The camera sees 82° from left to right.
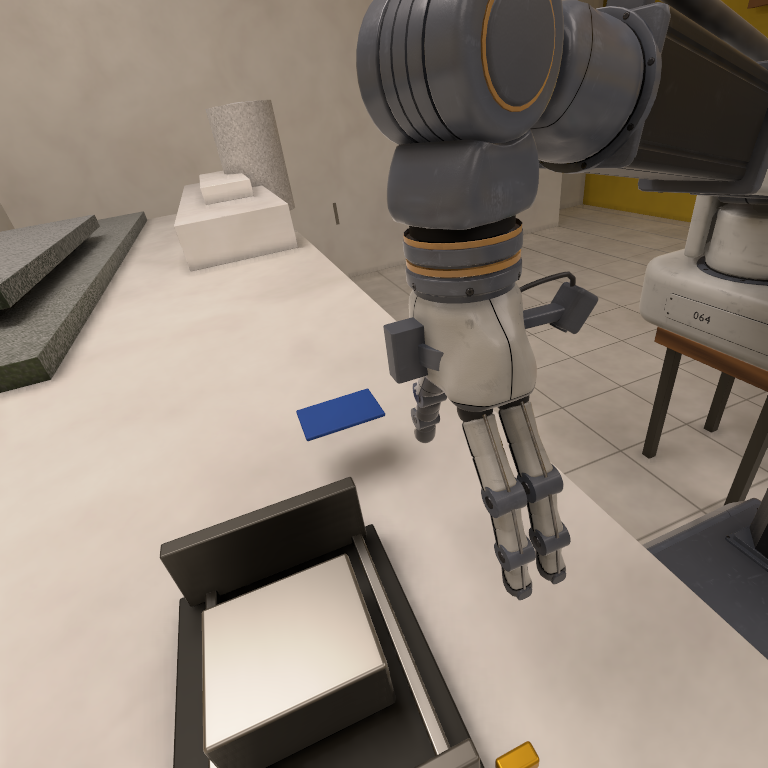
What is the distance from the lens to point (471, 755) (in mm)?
210

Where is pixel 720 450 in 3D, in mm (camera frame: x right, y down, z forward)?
(1132, 224, 1474)

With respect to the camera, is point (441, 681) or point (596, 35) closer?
point (596, 35)

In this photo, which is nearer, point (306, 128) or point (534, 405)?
point (534, 405)

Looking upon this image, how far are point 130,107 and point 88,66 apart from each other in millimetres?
252

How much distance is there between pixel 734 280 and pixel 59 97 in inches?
131.15

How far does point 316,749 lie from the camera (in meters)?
0.275

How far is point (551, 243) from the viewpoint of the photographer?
3.630 meters

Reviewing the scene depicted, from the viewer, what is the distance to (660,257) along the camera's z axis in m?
0.667

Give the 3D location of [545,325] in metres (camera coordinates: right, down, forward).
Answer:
(0.887, -0.321, 2.406)

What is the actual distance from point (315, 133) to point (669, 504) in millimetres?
2990

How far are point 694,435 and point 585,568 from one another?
1.497 meters

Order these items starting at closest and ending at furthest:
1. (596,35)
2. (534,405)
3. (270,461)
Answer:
(596,35)
(270,461)
(534,405)

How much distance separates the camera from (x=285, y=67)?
109.38 inches

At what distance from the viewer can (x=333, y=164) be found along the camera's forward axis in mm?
3135

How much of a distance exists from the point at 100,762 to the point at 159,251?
68.81 inches

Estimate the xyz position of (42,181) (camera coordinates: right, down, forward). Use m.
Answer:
(-2.041, -1.210, 2.618)

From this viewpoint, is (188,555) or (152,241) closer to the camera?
(188,555)

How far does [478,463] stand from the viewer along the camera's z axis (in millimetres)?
235

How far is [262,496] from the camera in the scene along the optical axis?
497 millimetres

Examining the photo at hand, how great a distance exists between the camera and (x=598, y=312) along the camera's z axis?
245.5cm

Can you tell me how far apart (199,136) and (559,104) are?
3226 millimetres

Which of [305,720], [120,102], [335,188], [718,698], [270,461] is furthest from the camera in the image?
[335,188]
